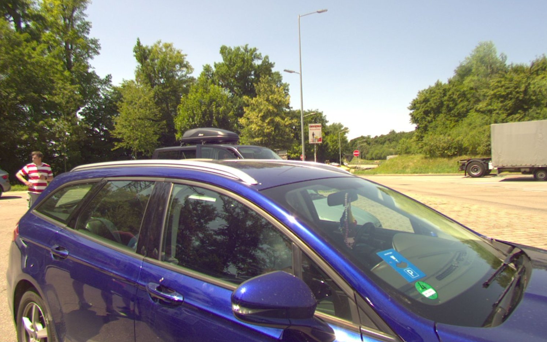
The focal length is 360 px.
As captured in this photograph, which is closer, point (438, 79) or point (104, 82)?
point (104, 82)

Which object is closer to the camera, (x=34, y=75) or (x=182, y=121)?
(x=34, y=75)

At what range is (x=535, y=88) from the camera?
36.2 metres

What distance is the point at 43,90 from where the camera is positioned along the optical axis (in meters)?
26.1

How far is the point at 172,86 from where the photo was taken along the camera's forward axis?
1913 inches

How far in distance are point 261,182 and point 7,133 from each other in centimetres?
2928

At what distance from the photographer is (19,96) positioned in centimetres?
2378

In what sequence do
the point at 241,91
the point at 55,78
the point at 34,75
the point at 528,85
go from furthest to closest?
the point at 241,91
the point at 528,85
the point at 55,78
the point at 34,75

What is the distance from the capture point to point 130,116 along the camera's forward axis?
2999 centimetres

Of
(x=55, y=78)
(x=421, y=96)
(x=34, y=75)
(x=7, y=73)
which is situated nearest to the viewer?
(x=7, y=73)

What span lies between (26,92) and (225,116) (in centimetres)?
1692

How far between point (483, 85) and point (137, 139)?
39802mm

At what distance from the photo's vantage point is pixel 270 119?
23507mm

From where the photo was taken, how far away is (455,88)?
4790cm

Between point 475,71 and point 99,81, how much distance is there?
145 feet

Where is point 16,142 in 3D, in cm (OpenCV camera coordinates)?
(-1714, -182, 2298)

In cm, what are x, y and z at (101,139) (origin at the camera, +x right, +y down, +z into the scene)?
(-1945, -348, 3982)

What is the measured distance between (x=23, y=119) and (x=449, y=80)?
4981 centimetres

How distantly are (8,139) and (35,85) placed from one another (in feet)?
19.1

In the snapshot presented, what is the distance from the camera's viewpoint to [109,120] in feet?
121

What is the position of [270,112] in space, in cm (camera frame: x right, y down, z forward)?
(-25, -389, 2475)

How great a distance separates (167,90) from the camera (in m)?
45.6

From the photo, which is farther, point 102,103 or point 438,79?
point 438,79
